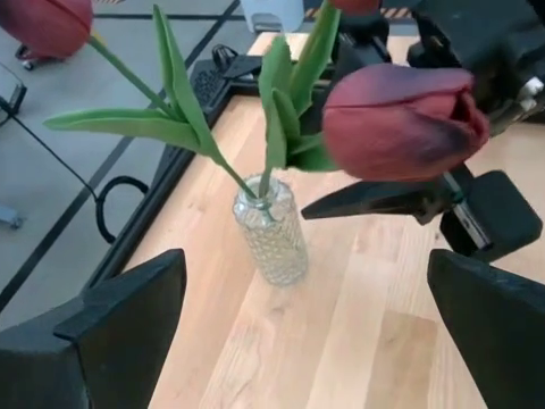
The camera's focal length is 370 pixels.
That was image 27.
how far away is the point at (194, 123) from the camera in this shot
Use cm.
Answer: Approx. 23.3 cm
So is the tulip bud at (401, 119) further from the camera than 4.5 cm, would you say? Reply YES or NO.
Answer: YES
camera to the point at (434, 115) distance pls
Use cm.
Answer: Approx. 9.0 cm
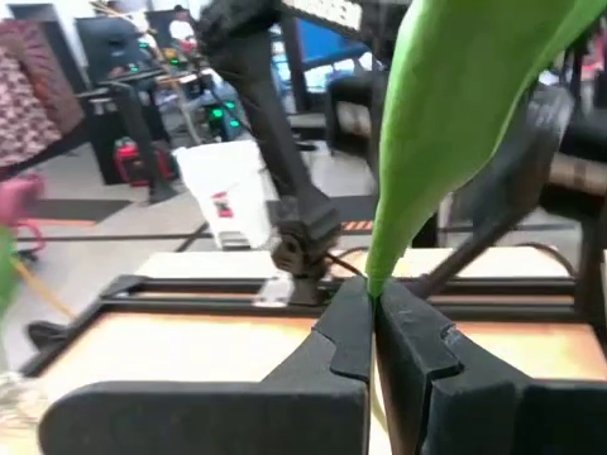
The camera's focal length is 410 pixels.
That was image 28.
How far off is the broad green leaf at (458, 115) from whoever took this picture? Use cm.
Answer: Approx. 7.4 cm
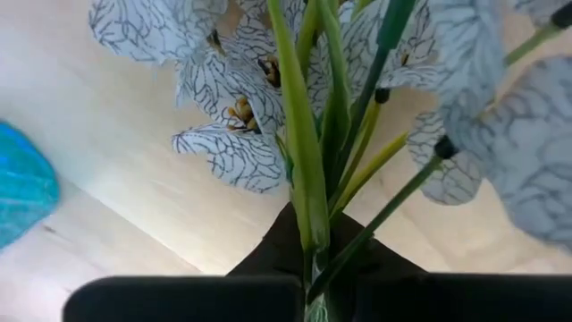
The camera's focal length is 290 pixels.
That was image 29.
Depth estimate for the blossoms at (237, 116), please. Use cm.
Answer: Approx. 8.7 cm
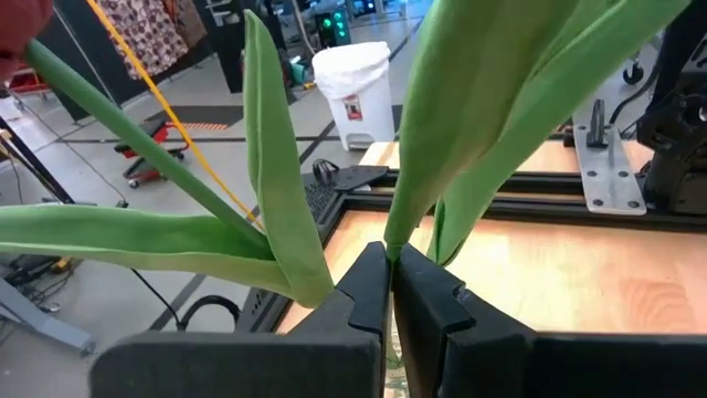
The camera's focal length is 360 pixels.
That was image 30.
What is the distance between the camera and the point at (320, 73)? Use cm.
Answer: Approx. 206.2 cm
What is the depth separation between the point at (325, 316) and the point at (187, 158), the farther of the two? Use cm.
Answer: Approx. 281.8 cm
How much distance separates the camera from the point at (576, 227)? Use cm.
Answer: Approx. 37.7 cm
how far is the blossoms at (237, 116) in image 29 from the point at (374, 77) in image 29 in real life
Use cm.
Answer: Approx. 4.1 cm
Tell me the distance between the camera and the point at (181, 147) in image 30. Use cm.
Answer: Approx. 297.8 cm
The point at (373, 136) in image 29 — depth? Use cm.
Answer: Approx. 9.2 cm
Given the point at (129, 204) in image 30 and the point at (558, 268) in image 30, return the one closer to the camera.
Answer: The point at (558, 268) in image 30
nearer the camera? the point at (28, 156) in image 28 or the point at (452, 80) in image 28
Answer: The point at (452, 80) in image 28
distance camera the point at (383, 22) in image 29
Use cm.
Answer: Approx. 7.2 cm
